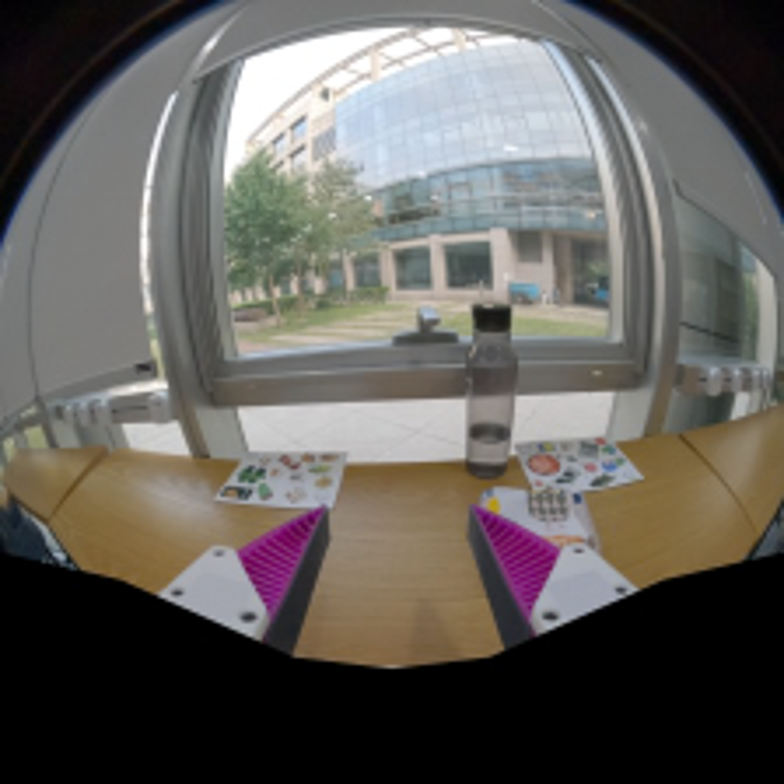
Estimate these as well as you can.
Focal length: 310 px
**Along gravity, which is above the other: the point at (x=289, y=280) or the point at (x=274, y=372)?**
The point at (x=289, y=280).

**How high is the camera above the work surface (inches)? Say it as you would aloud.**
Twelve inches.

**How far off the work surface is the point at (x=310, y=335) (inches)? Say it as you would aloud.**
Eight inches.

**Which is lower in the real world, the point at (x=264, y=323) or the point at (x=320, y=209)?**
The point at (x=264, y=323).

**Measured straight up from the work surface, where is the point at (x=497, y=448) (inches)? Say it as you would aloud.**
Two inches.

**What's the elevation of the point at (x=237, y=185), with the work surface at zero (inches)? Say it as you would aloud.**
Twenty-one inches.

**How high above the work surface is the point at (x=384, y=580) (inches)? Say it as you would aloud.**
Zero inches.

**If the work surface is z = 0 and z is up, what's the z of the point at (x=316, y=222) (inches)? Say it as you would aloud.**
Sixteen inches.

